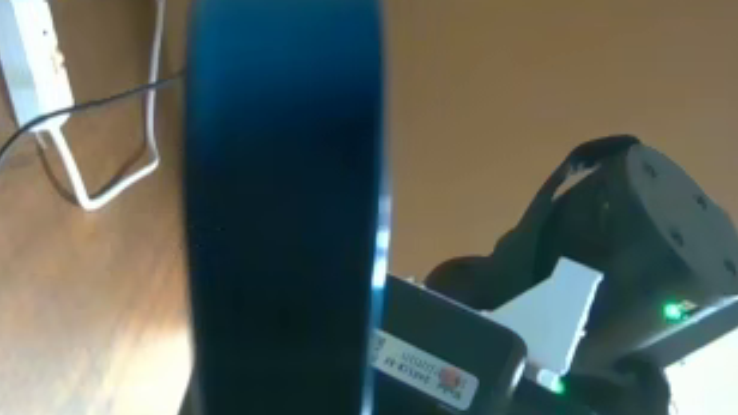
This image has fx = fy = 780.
Operator: how far is the surface at x=720, y=363 from the surface at x=406, y=308 in real life
Robot: 300.9 cm
Operator: Range to the surface at x=729, y=68?
Robot: 89.6 cm
Operator: what is distance of the surface at x=406, y=308 to the camera
Robot: 18.0 cm
Operator: How far away does the surface at x=485, y=397 sit from the point where this was shot?
Robot: 17.5 cm
Operator: How far is the surface at x=123, y=380 away from the surface at x=729, y=68?
Robot: 72.9 cm
Operator: How much farther from the viewer is the surface at x=652, y=73 than the surface at x=123, y=380?
Robot: 18.6 cm
